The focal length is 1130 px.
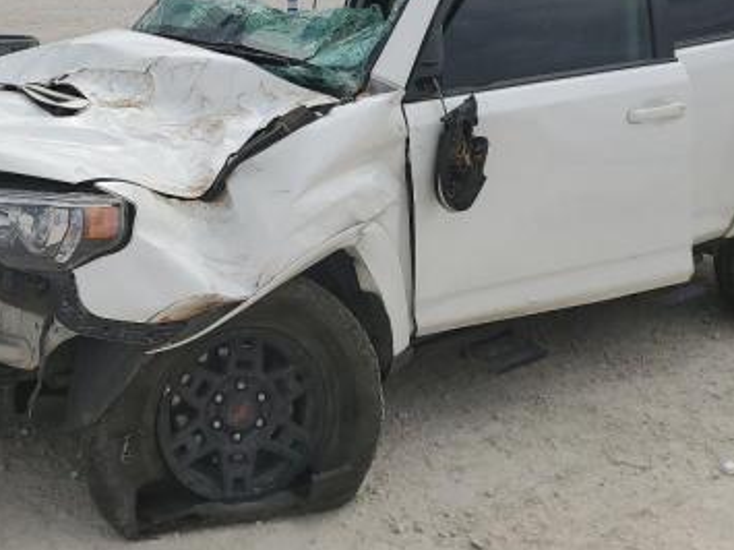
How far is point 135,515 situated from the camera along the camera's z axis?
3400 mm

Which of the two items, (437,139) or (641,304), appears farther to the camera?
(641,304)

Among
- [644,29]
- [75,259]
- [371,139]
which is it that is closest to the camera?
[75,259]

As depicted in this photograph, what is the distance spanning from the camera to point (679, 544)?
359 cm

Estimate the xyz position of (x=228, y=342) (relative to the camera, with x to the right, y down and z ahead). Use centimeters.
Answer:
(-40, 19, 331)

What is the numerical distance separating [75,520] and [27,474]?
364mm

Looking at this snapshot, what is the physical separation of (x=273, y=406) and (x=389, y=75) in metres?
1.12

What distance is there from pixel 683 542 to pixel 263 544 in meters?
1.30

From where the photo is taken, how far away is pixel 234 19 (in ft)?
14.0

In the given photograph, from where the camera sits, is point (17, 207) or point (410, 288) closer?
point (17, 207)

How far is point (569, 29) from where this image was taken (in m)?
4.11

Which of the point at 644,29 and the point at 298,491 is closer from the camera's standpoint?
the point at 298,491

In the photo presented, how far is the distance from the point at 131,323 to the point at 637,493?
1.90 m

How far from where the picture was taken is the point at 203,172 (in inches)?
126

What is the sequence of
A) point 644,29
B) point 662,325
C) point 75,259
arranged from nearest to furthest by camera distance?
point 75,259 < point 644,29 < point 662,325

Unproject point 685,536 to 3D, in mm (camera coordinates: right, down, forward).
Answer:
(1002, 821, 3637)

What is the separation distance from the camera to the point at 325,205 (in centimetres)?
328

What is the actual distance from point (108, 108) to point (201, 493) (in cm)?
124

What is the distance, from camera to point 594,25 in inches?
165

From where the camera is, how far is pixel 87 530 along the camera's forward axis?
352 centimetres

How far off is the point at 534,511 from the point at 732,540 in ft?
2.03

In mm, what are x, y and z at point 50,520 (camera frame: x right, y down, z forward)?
(-985, 760, 3570)

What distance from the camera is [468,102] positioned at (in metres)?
3.58
